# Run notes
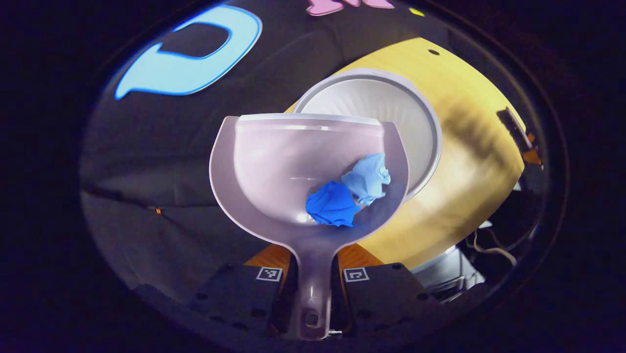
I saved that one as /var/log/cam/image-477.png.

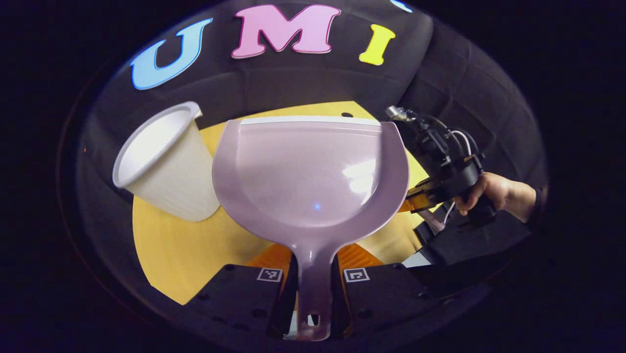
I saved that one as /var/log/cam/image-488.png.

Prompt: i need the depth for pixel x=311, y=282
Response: About 88 mm.

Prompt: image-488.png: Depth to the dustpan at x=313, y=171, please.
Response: About 153 mm.

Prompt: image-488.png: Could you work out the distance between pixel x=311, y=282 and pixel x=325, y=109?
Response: About 591 mm.

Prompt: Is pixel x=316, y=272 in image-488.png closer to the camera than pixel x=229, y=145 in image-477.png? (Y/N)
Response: Y.

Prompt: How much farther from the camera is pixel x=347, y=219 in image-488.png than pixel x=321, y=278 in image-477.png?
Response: 48 mm.

